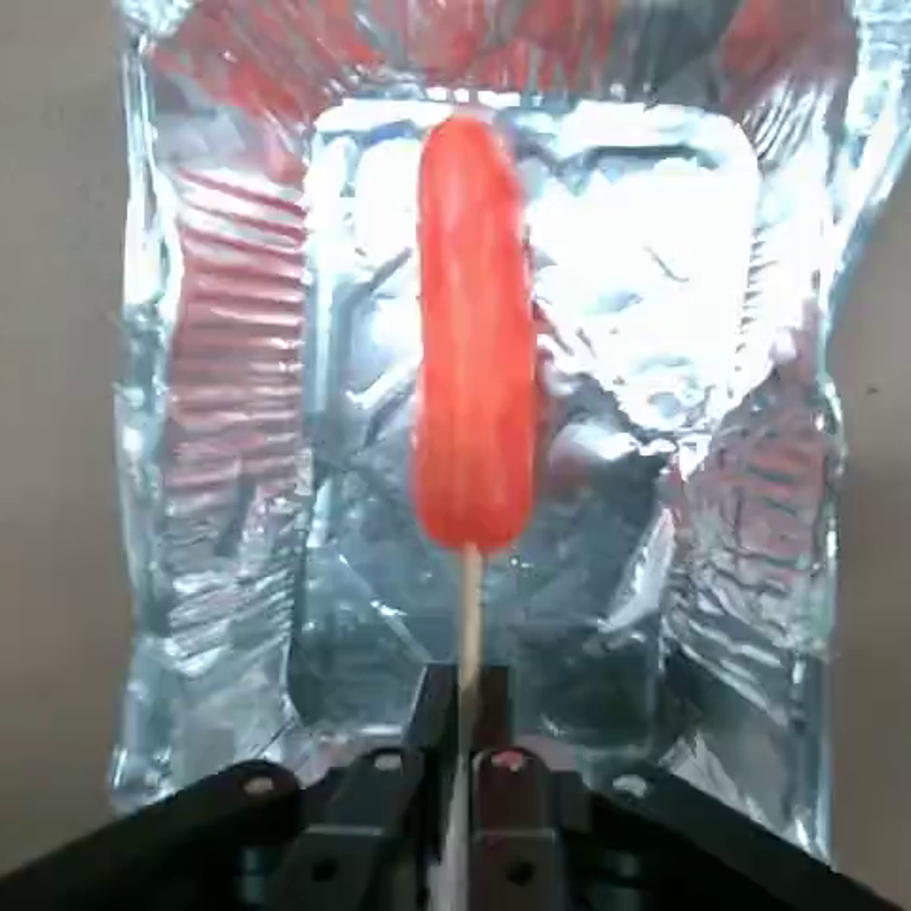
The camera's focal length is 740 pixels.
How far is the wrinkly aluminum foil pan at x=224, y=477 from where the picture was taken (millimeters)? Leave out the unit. 164
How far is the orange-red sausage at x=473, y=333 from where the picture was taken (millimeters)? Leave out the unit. 156
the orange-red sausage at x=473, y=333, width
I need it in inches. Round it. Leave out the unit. 1
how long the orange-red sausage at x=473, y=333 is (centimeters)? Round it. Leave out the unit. 9
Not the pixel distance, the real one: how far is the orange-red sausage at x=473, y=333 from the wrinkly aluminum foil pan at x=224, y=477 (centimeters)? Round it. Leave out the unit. 6
